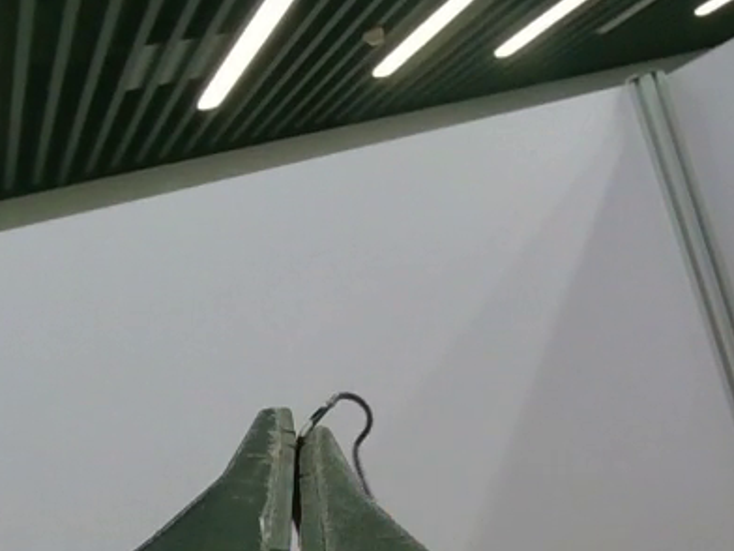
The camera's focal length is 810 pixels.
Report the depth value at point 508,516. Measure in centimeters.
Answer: 83.7 centimeters
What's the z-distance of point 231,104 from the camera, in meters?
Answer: 3.968 meters
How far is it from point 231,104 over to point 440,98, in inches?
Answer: 51.3 inches
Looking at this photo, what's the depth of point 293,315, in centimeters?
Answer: 78.8 centimeters
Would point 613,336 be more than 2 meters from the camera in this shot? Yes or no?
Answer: no
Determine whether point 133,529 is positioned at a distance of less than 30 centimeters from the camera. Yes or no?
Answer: no
